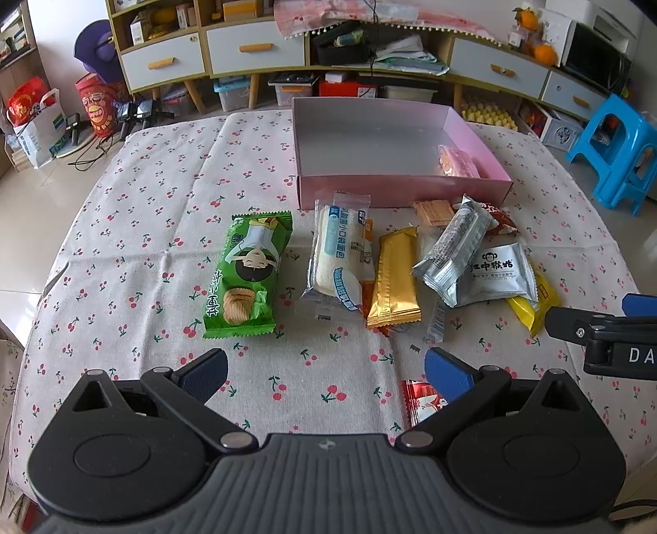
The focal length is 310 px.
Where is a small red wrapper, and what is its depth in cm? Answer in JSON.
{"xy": [423, 401], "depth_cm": 20.2}
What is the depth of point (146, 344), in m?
0.228
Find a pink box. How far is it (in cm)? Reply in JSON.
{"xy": [375, 147], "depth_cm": 38.8}
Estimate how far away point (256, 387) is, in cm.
21.3
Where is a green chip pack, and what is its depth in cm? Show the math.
Location: (242, 286)
Endpoints: (216, 269), (277, 279)
Span in the image = √((277 - 216)² + (279 - 269)²) = 62 px
True span ≈ 4.7 cm
Distance = focal length · true span / span in the image = 310 · 4.7 / 62 = 23.5 cm
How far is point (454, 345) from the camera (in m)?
0.235
